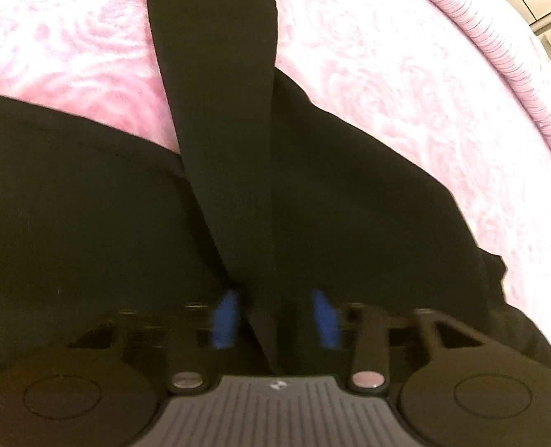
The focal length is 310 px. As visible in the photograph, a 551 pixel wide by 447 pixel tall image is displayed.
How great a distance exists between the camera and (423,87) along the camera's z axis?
344 mm

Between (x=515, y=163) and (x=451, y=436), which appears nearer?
(x=451, y=436)

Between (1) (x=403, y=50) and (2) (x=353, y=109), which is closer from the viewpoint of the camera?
(2) (x=353, y=109)

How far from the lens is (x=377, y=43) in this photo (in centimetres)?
31.6

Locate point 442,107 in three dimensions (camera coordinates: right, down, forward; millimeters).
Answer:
(226, -157, 359)

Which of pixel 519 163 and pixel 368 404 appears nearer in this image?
pixel 368 404

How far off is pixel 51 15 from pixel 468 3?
0.790m

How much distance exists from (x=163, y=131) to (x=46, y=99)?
0.074 meters

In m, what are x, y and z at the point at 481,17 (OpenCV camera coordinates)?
(0.495, -0.495, 0.499)

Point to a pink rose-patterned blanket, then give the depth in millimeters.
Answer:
(367, 57), 294 millimeters

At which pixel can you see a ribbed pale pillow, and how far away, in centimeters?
(503, 61), 57.2 centimeters

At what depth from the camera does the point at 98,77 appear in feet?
0.496

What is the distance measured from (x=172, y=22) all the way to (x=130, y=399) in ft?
0.680

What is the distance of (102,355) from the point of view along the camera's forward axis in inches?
2.53

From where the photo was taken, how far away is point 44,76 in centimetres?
13.0

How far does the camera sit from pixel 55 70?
136 mm

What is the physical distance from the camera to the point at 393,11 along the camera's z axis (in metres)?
0.382

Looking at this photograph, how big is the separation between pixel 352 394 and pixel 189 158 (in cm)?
13.0

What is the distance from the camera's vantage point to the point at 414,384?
0.057m
